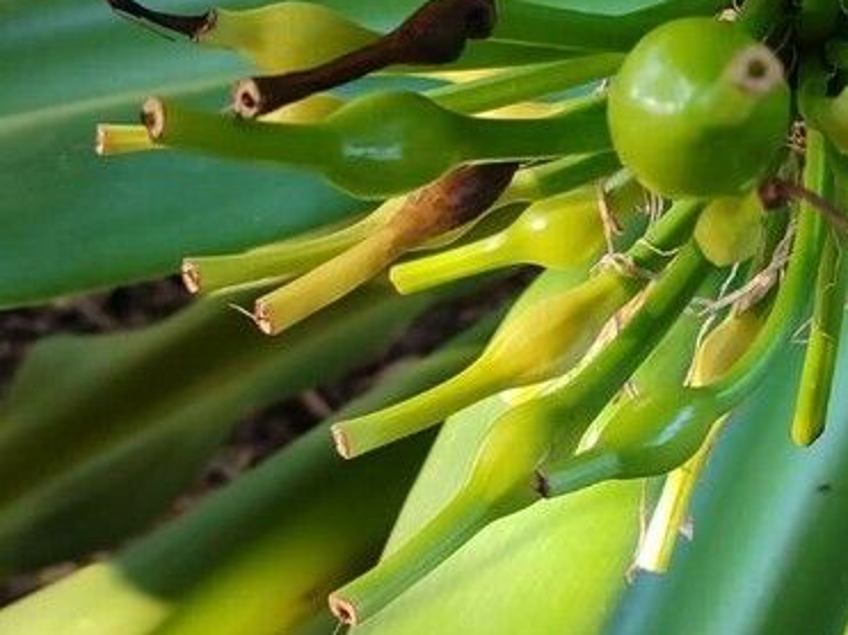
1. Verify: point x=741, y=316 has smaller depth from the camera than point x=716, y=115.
no
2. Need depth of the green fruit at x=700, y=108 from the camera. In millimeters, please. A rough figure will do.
Depth: 464 mm.
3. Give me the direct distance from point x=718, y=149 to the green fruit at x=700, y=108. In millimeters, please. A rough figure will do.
Best guess: 10 mm.
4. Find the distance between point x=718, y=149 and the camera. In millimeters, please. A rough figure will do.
Maybe 471 mm.
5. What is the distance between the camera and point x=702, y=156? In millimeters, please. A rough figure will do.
It's roughly 471 mm from the lens.
